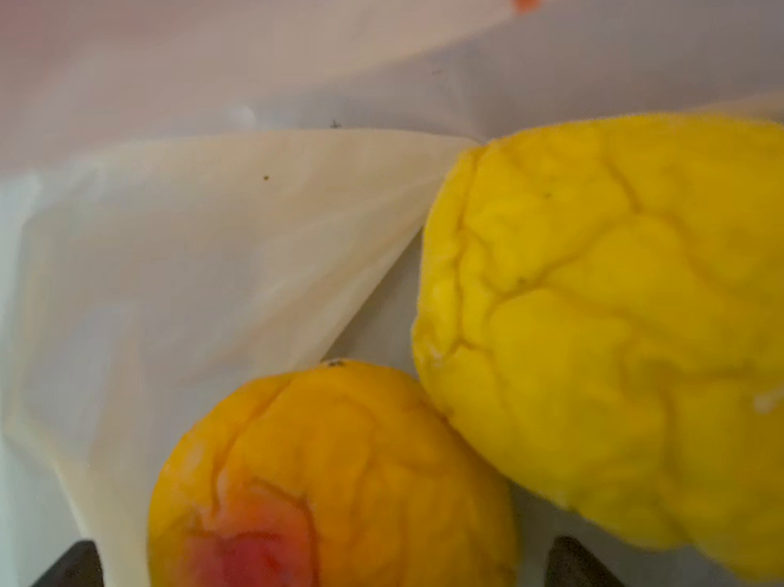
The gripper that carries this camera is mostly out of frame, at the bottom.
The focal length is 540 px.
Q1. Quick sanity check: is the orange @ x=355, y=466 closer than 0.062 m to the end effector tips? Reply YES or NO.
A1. YES

